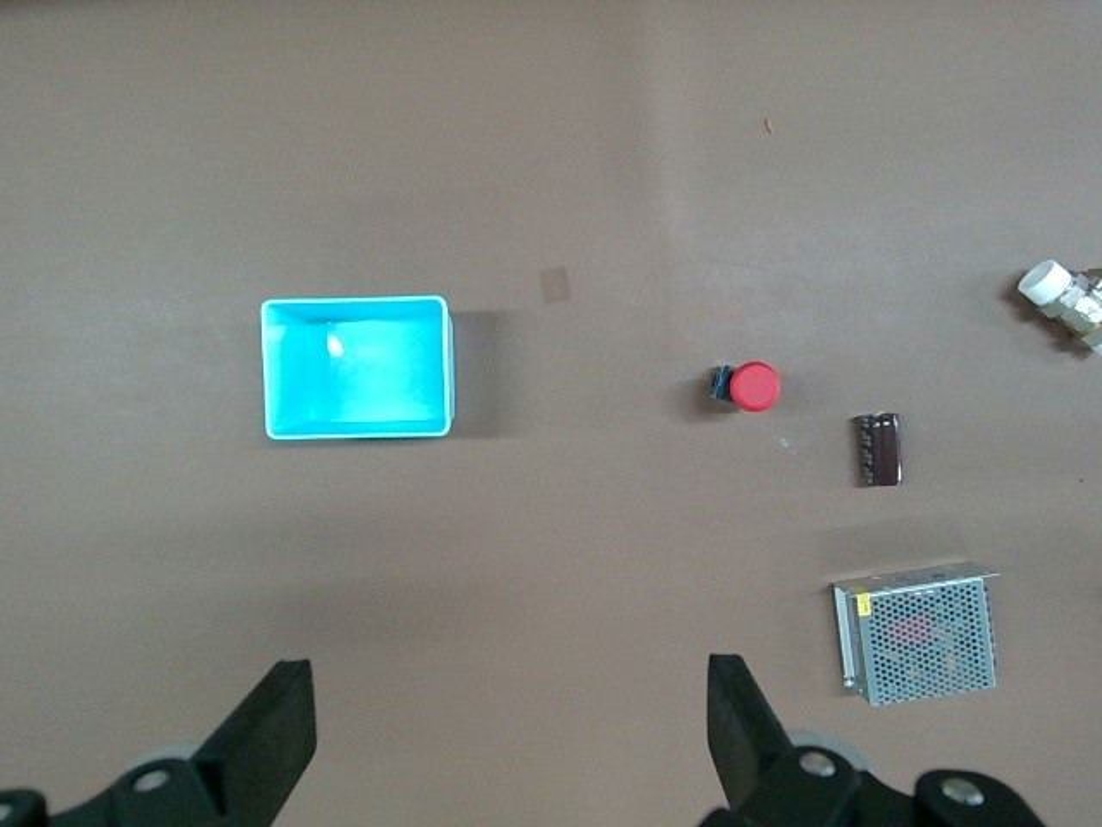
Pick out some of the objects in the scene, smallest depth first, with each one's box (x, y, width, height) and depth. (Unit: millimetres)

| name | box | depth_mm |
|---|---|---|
| small bottle with red cap | [709, 362, 73, 50] | 508 |
| metal power supply unit | [833, 563, 164, 143] | 559 |
| dark brown rectangular object | [857, 412, 45, 74] | 570 |
| blue plastic tray | [260, 296, 195, 143] | 584 |

